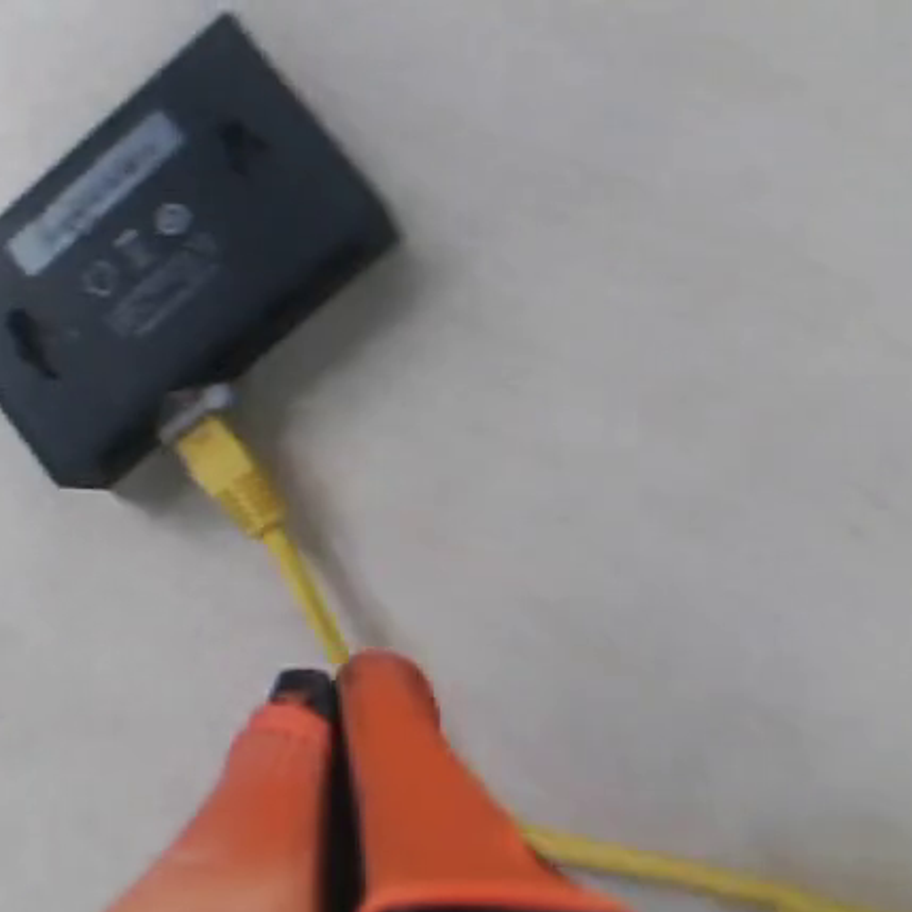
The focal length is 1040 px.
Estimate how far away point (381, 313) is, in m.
0.218
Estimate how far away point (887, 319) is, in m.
0.197
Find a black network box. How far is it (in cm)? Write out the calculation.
Pixel: (158, 249)
Edge pixels: (64, 157), (245, 368)
Apparent size = √((245 − 64)² + (368 − 157)²) = 278 px
Real size ≈ 5.5 cm
Depth = focal length × real size ÷ apparent size = 1040 × 5.5 ÷ 278 = 20.6 cm
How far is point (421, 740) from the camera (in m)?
0.095
